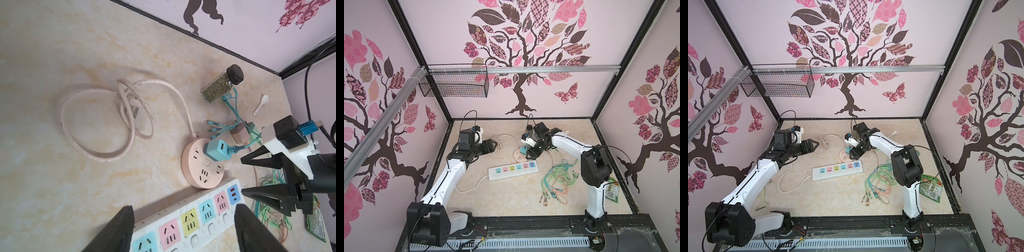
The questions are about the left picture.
- the spice jar located at column 221, row 86 grasp width: 4.3 cm
- measured depth of the spice jar located at column 221, row 86: 36.4 cm
